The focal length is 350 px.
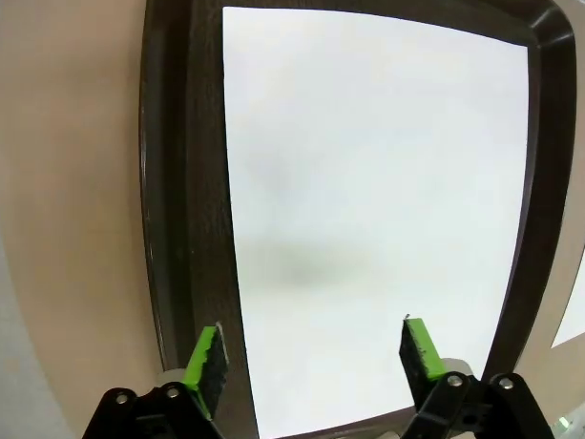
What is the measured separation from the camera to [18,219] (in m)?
0.168

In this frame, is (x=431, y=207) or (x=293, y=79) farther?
(x=431, y=207)

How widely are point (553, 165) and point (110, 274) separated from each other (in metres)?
0.325

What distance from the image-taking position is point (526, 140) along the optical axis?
0.216 meters

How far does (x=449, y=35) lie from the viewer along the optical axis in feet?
0.604

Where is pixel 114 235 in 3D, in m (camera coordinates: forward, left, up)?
(0.184, 0.104, -0.009)

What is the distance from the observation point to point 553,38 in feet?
0.608

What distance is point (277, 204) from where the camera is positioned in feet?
0.633

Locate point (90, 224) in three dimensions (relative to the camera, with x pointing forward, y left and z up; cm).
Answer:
(17.9, 11.9, -0.3)

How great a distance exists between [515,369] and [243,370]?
0.978ft

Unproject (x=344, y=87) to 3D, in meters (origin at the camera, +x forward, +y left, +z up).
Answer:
(0.182, -0.029, 0.074)

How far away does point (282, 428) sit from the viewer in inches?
9.60

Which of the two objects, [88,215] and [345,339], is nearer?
[88,215]

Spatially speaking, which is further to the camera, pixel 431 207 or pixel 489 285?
pixel 489 285

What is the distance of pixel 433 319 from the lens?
241 millimetres

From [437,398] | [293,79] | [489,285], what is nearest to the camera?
[437,398]

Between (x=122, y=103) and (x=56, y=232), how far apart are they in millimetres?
87

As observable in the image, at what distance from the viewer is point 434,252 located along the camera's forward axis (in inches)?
8.81

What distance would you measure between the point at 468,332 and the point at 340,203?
0.169 meters

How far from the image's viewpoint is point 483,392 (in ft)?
0.290

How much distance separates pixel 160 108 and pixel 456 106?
17.8 cm

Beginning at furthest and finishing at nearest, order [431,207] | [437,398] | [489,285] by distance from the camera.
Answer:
[489,285]
[431,207]
[437,398]

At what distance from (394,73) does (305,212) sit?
0.320ft
